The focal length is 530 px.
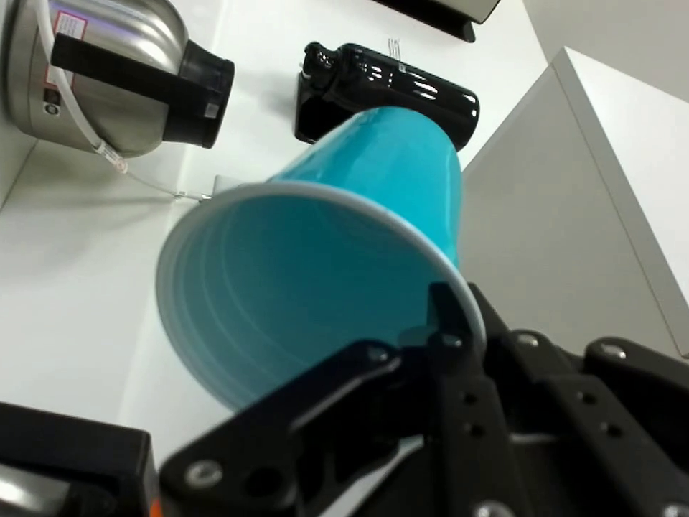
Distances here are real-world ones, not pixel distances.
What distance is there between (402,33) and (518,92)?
0.293 meters

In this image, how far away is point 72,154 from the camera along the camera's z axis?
602 mm

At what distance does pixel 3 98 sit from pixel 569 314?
1.692 feet

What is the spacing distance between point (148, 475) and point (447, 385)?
209mm

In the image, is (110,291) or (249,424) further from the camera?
(110,291)

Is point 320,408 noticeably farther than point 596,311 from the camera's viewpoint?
No

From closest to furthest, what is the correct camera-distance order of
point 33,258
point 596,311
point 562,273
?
1. point 596,311
2. point 562,273
3. point 33,258

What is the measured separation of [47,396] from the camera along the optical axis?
460 millimetres

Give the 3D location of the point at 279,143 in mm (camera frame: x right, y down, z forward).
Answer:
(-94, -165, 763)

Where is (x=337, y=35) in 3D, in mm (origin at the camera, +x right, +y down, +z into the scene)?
(-12, -417, 988)

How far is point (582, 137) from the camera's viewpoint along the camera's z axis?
0.473 metres

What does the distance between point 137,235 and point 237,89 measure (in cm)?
31.7

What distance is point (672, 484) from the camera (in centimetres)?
7.3

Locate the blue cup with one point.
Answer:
[390, 161]

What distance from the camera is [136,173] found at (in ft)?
2.034

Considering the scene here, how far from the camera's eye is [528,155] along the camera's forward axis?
545 millimetres

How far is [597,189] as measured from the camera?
443 millimetres

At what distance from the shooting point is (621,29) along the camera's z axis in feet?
3.908
